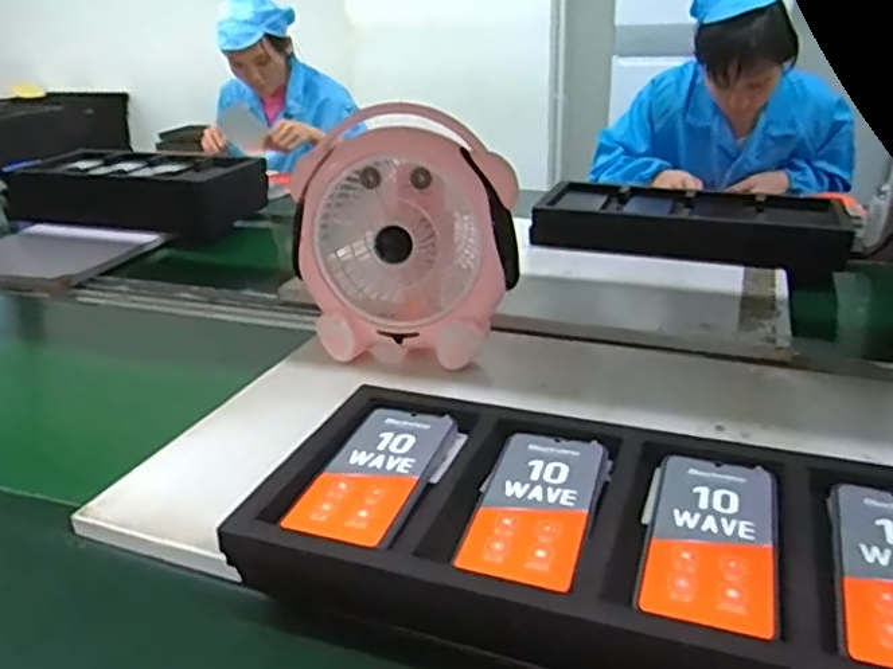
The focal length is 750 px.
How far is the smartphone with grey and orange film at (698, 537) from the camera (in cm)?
49.2
